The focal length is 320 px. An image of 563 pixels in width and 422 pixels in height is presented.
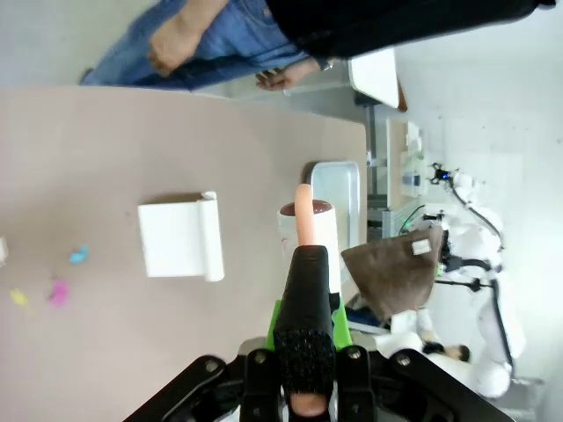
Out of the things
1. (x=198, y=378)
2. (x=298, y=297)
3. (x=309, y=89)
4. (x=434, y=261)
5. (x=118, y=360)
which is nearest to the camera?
(x=198, y=378)

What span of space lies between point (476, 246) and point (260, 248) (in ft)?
1.812

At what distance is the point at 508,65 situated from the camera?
2499 mm

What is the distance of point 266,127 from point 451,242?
532mm

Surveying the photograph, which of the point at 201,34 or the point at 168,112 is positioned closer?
the point at 168,112

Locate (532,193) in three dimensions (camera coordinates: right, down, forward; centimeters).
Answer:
(266.4, -23.3, 265.8)

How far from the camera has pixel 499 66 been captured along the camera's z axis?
8.436ft

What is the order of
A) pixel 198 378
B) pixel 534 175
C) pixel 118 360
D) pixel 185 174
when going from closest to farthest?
pixel 198 378, pixel 118 360, pixel 185 174, pixel 534 175

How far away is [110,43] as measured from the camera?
3.487ft

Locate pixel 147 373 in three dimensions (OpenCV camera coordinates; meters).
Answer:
(-0.207, 0.242, 0.421)

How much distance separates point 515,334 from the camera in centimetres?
71.9

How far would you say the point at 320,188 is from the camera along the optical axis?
2.682 feet

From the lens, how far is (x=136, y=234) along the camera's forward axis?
0.408 m

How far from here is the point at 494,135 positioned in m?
2.798

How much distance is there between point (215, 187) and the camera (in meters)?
0.524

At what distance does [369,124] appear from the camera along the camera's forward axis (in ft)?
11.519

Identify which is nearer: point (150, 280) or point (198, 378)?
point (198, 378)

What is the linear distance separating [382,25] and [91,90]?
430mm

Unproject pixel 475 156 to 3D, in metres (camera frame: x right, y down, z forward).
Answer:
(2.082, -0.634, 2.973)

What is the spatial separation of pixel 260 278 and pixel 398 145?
1704mm

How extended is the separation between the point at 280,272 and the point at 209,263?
1.007 feet

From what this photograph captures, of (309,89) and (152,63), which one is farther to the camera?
(309,89)

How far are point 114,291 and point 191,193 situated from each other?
0.190 meters
